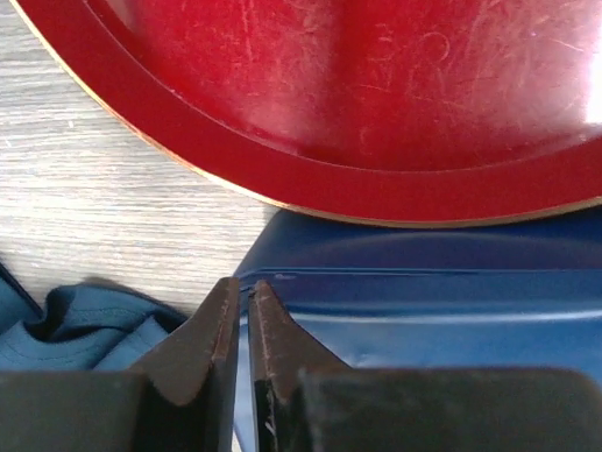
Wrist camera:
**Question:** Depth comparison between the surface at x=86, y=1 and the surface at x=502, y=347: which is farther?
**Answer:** the surface at x=86, y=1

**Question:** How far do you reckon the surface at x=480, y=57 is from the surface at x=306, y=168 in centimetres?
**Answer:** 7.0 cm

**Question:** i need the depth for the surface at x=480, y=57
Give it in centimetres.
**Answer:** 16.7 cm

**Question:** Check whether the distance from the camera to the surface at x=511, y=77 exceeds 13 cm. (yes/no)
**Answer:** yes

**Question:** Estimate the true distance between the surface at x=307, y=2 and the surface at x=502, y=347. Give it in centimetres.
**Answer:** 12.5 cm

